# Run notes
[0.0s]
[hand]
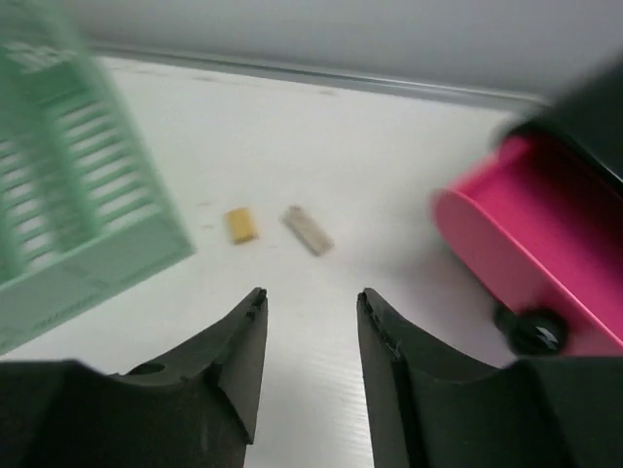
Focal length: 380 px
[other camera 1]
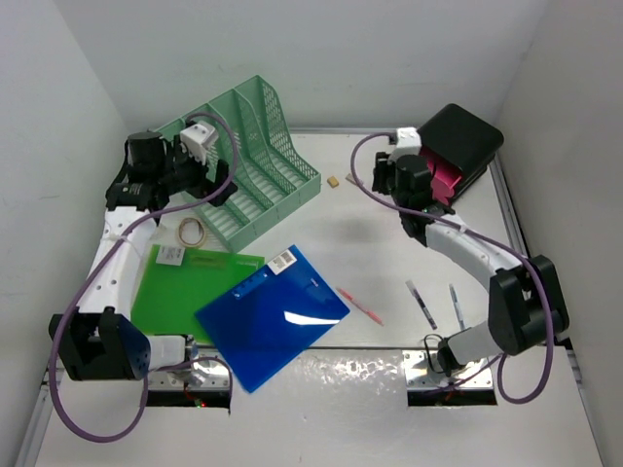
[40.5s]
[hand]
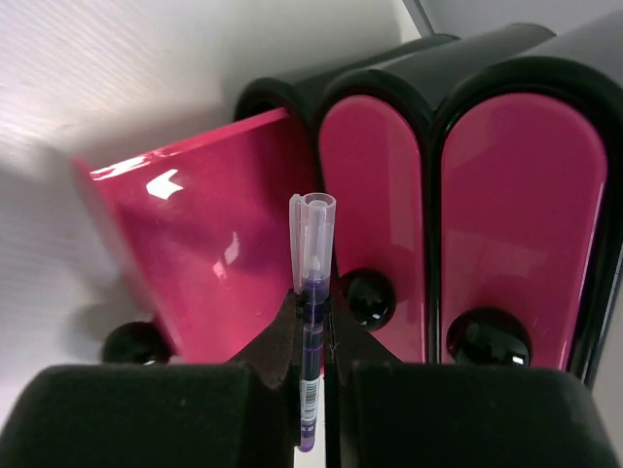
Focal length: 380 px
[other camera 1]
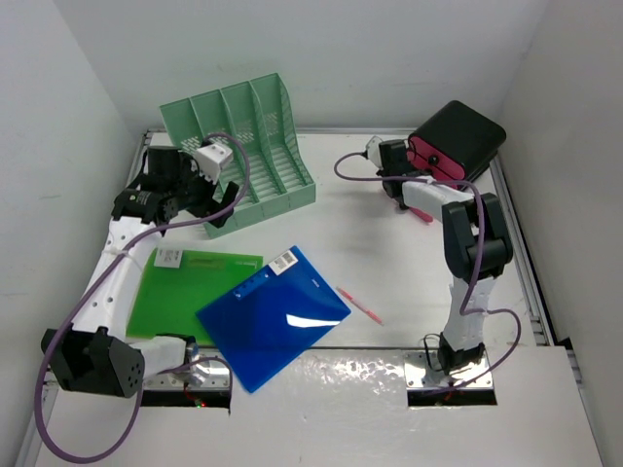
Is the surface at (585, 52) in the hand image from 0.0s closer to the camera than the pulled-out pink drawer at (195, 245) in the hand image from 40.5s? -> no
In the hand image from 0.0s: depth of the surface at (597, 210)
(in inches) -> approximately 9.6in
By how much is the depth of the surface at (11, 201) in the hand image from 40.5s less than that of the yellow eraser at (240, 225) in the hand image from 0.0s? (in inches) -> 9.2in
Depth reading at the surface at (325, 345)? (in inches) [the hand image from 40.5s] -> approximately 3.7in
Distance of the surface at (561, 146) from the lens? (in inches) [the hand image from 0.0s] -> approximately 8.4in
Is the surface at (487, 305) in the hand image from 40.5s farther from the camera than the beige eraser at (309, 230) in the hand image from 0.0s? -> no
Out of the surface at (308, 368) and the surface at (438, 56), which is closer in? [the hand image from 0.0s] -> the surface at (308, 368)
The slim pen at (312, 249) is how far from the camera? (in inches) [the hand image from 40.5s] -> approximately 4.7in
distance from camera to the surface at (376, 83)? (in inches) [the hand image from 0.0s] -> approximately 18.2in
